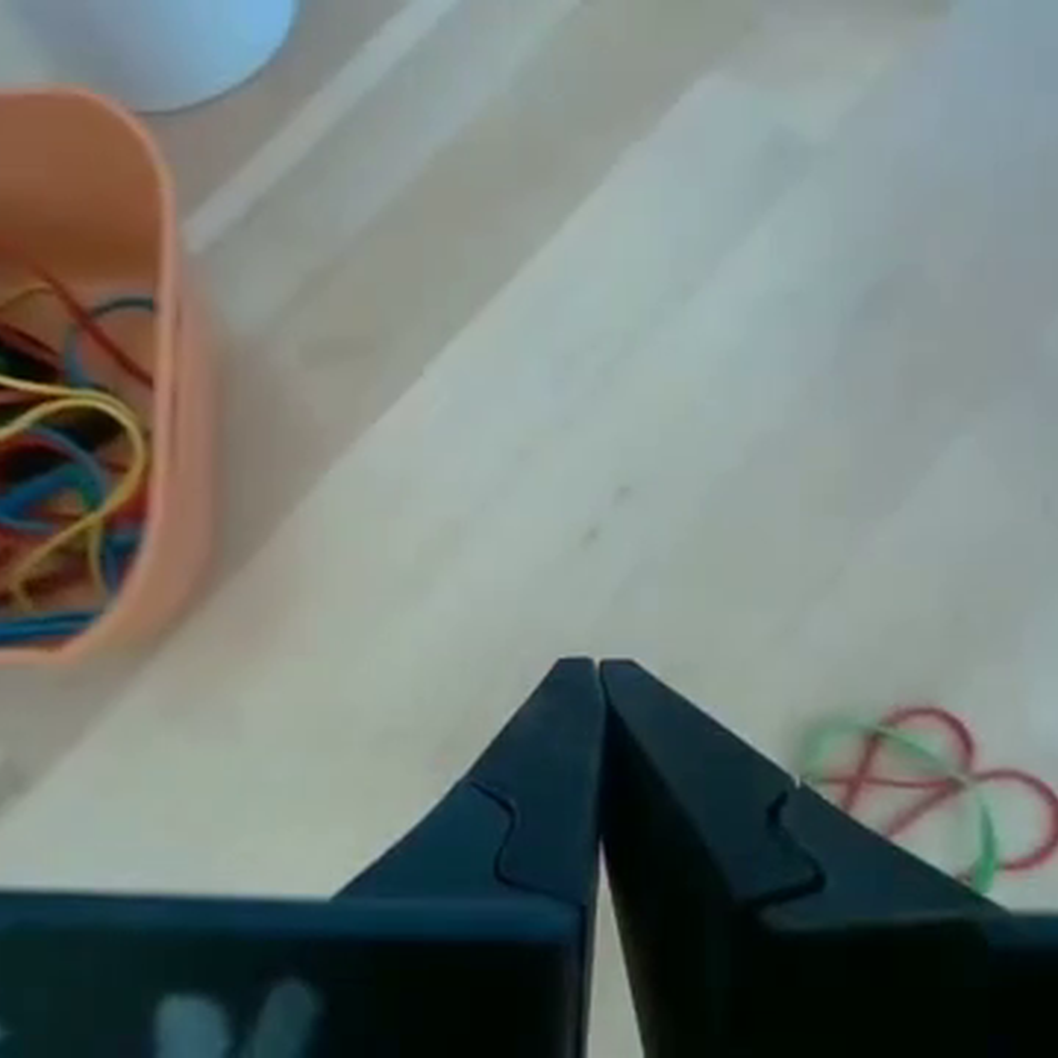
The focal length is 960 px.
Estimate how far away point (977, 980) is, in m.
0.035
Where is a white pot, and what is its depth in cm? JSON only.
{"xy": [160, 54], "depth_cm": 29.4}
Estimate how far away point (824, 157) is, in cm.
31.4
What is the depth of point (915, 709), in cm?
28.4
